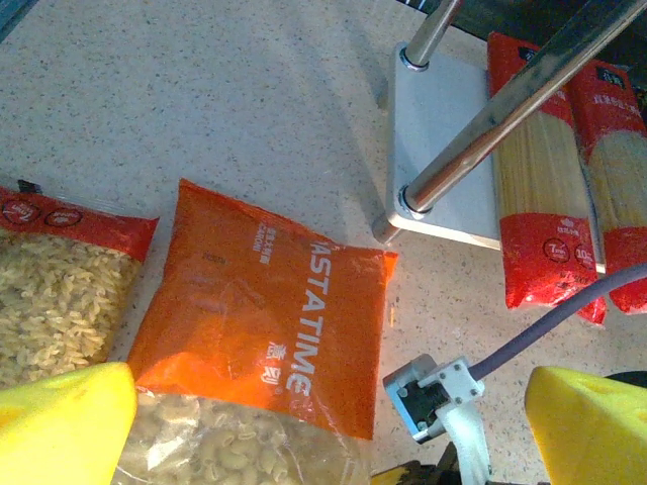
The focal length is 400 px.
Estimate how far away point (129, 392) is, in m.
0.09
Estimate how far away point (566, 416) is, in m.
0.08
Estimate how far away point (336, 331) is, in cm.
27.2
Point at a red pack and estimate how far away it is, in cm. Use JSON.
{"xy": [612, 131], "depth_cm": 38.1}
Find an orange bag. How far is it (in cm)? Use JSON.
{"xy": [264, 318], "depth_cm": 25.8}
